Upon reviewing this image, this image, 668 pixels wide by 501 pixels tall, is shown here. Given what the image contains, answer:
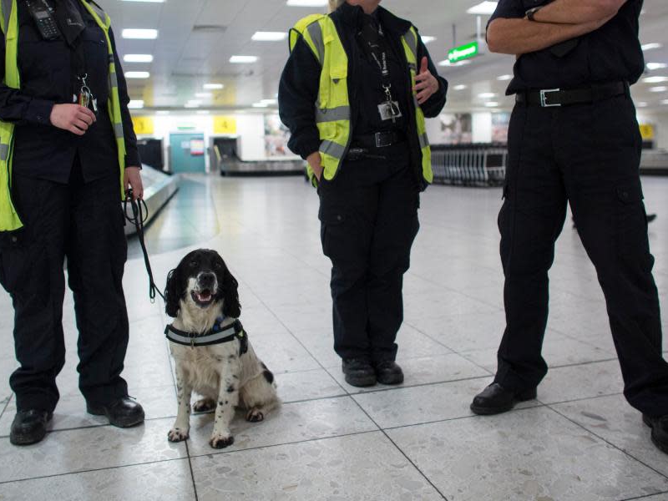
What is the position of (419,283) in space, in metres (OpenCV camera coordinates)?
(0.67, 0.26, 5.15)

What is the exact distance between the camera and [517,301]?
258cm

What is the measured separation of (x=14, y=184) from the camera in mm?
2311

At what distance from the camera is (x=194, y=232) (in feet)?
28.6

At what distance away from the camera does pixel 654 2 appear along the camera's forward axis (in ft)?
45.9

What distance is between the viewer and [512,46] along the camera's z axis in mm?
2375

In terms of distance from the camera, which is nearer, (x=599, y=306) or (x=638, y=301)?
(x=638, y=301)

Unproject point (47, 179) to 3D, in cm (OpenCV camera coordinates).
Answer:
(-104, -25, 233)

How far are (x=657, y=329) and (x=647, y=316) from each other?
0.23ft

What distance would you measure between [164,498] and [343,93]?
5.54 feet

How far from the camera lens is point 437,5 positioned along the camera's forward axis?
1369 centimetres

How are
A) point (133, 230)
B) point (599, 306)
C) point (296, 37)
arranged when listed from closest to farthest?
1. point (296, 37)
2. point (599, 306)
3. point (133, 230)

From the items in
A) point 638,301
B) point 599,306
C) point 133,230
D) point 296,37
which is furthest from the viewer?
point 133,230

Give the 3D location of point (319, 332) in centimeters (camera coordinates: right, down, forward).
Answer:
(-9, 48, 379)

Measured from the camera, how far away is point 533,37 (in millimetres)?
2308

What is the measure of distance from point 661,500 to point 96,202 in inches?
82.8

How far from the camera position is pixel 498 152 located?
18.1 metres

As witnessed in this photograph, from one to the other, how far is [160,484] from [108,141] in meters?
1.28

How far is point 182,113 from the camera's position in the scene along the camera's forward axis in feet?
135

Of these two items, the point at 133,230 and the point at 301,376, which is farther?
the point at 133,230

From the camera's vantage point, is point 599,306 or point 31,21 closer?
point 31,21

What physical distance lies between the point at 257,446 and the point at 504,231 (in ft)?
4.07

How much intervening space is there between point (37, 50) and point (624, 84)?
205 centimetres
